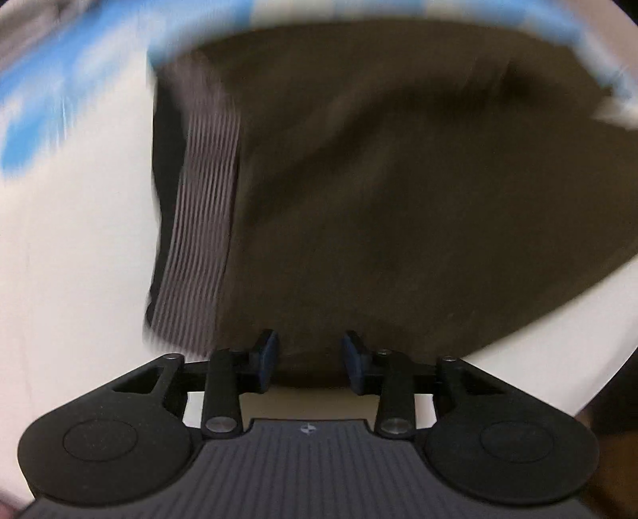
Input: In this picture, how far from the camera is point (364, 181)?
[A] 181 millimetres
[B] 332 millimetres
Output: [A]
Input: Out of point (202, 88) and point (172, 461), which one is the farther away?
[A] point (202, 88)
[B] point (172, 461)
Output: [A]
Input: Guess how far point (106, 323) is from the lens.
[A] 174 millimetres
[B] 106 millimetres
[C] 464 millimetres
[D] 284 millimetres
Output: [A]
